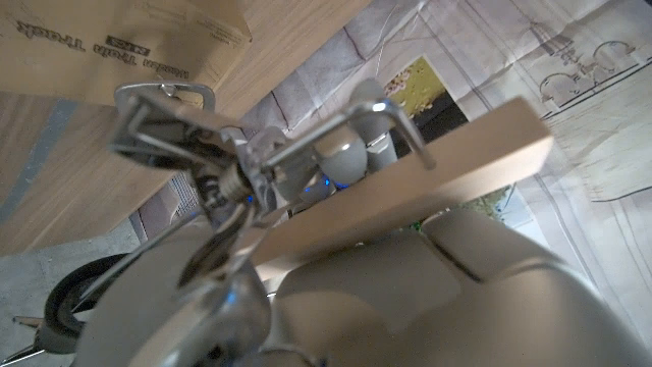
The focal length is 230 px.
The surface at 92,166: how much farther than the surface at 251,49?

67 millimeters

Give me the direct distance from the surface at 84,260 to the surface at 256,69.

765 millimeters

How far does the surface at 84,260 lie from the point of view of this shot?

681 millimeters

How far away does the surface at 558,160 sit from the point where this was shot?

260 millimeters

How far does the surface at 256,69 lie from the point of view of this shot?

401 millimeters

What's the camera depth reading for the surface at 369,45?

391 millimeters

